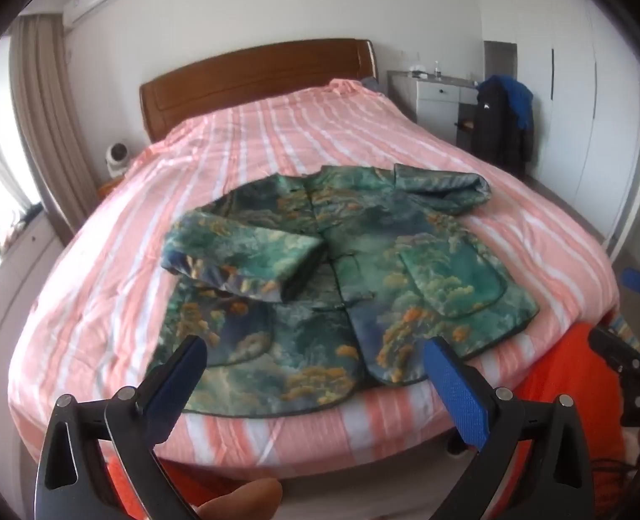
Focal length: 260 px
**For point <388, 225> and point <396, 85>, whose distance to the camera is larger?**
Point <396, 85>

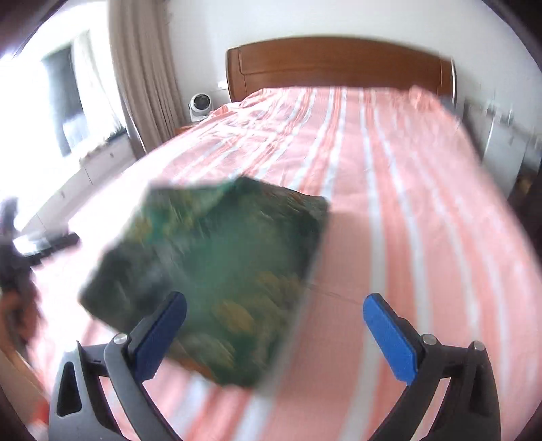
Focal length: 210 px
**For point <283, 113> and point <305, 371>, whose distance to the camera is larger?**
Point <283, 113>

